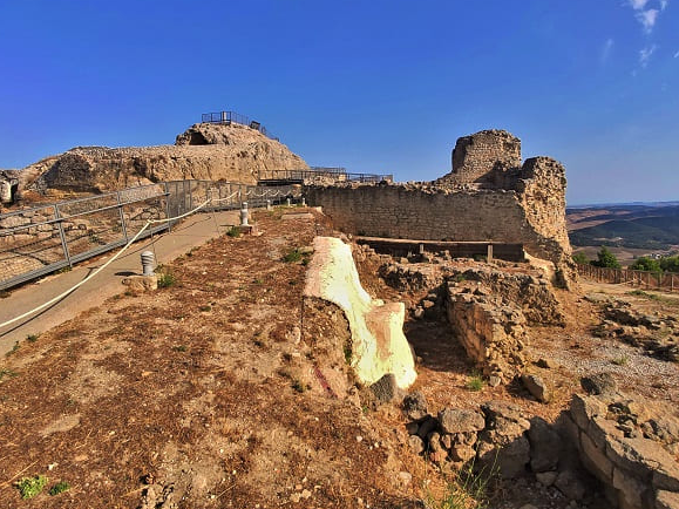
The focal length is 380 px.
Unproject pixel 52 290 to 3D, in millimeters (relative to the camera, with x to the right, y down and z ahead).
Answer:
(-5343, 665, 7134)

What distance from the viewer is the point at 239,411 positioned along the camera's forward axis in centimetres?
415

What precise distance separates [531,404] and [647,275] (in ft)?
65.4

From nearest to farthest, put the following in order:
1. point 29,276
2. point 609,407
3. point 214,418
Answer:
1. point 214,418
2. point 609,407
3. point 29,276

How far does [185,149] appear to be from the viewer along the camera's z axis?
25.2m

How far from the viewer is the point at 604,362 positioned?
914 centimetres

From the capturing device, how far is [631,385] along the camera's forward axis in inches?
320

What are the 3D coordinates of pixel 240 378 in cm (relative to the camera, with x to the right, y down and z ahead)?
(-122, 153, 473)

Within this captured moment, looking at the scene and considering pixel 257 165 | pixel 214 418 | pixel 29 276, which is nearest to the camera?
pixel 214 418

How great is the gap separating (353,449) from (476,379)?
4575mm

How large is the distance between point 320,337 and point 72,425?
3.22 m

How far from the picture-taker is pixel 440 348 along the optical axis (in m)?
9.43

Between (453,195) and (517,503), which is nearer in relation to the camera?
(517,503)

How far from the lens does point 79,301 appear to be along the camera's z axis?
6.62m

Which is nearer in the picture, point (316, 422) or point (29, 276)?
point (316, 422)

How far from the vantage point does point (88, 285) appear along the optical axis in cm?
744

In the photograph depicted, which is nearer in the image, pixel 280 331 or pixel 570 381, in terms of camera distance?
pixel 280 331

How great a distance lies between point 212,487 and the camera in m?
3.24

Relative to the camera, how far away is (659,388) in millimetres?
7989

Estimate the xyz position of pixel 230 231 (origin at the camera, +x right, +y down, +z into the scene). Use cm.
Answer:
(-348, -73, 1222)

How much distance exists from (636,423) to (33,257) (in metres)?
11.2

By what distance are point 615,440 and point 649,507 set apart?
0.67 metres

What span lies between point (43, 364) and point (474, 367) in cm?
767
